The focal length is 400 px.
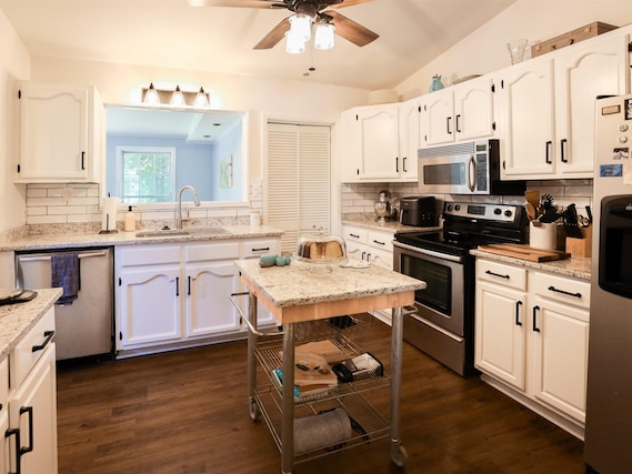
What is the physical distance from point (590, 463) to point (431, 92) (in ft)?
9.53

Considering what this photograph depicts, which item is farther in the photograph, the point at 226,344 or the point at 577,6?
the point at 226,344

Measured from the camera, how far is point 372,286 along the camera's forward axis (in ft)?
5.65

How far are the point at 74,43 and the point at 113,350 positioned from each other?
2410mm

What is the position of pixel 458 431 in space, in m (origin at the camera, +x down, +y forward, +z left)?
(1.04, 2.16, -0.76)

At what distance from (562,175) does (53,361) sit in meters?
2.79

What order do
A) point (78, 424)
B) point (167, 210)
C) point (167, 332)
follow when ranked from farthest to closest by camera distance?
1. point (167, 210)
2. point (167, 332)
3. point (78, 424)

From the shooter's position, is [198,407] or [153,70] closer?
[198,407]

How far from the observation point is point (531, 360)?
2.28 meters

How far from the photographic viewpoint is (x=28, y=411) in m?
1.18

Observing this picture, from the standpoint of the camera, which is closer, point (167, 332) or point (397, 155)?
point (167, 332)

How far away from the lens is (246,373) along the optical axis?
9.44ft

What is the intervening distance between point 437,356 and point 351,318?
1.16 m

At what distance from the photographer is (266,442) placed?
209 cm

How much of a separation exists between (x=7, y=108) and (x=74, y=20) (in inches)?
30.9

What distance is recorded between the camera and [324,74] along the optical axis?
4.13 m

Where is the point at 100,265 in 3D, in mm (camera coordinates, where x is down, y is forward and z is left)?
(211, 2992, 1581)

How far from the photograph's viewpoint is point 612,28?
7.65 feet

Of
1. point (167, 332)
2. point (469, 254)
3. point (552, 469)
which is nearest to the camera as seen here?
point (552, 469)

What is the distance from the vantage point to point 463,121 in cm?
316

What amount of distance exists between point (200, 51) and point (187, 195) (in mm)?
3845

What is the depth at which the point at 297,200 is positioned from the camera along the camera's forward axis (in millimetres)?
4348

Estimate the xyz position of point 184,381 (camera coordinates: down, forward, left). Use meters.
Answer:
(0.99, 2.78, 0.90)
